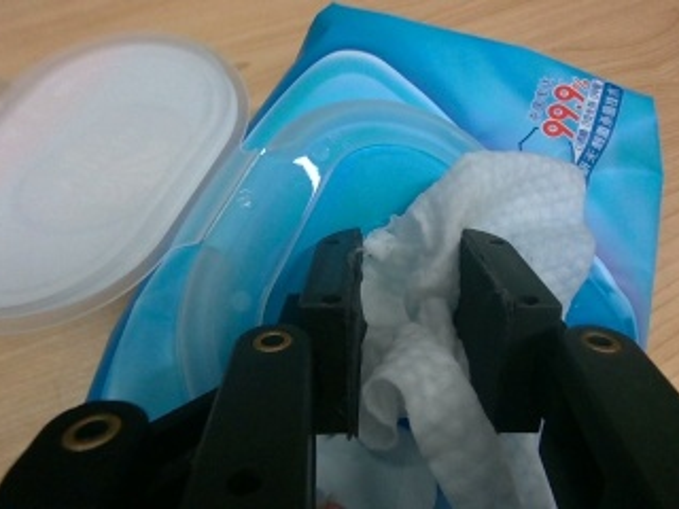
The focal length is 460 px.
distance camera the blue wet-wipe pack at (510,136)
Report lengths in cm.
~12.5 centimeters
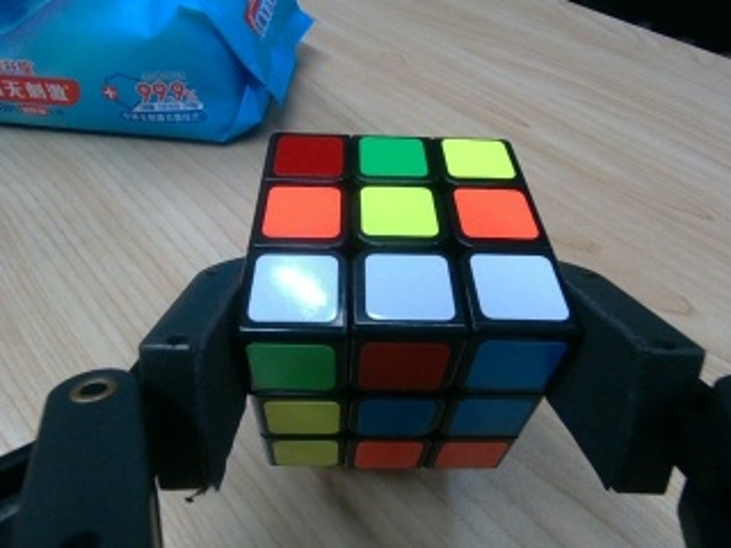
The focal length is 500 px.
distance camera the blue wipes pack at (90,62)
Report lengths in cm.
~20.5 centimeters
